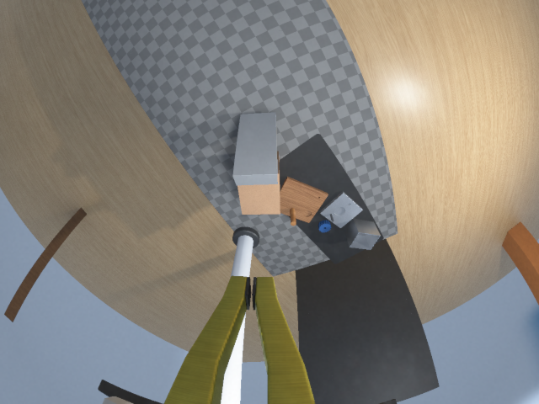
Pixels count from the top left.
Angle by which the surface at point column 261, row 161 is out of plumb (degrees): 30°
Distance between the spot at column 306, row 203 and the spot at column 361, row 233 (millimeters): 250 mm
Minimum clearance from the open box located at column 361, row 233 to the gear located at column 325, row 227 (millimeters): 65 mm
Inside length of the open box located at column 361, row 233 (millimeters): 80 mm
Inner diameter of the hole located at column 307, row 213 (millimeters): 25 mm
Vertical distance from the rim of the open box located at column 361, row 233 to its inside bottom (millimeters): 65 mm
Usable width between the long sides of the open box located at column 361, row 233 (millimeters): 62 mm
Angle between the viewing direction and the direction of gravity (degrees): 35°
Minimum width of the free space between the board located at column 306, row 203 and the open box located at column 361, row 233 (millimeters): 128 mm
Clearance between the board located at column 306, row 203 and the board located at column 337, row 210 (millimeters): 13 mm
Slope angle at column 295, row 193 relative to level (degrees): 0°
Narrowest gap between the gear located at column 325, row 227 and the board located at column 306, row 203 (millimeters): 34 mm
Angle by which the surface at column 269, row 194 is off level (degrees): 0°
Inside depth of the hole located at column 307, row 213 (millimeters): 5 mm
